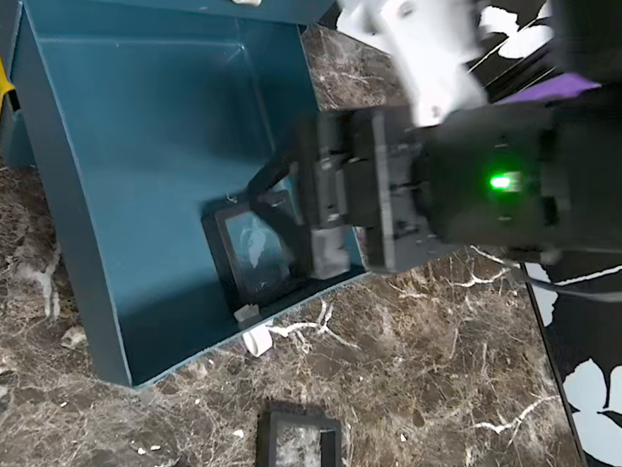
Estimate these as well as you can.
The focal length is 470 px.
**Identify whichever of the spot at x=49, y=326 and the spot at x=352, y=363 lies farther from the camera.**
Of the spot at x=49, y=326 and the spot at x=352, y=363, the more distant from the viewpoint is the spot at x=352, y=363.

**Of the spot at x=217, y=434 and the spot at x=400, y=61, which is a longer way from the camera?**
Checking the spot at x=217, y=434 against the spot at x=400, y=61, the farther from the camera turns out to be the spot at x=217, y=434.

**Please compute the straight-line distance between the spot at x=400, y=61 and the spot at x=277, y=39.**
The 3D distance between the spot at x=400, y=61 and the spot at x=277, y=39 comes to 19.1 cm.

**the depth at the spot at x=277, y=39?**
The camera is separated from the spot at x=277, y=39 by 36.1 cm.

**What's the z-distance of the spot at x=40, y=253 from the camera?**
The distance between the camera and the spot at x=40, y=253 comes out to 32.1 cm.

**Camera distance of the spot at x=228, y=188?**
The spot at x=228, y=188 has a depth from the camera of 35.1 cm.

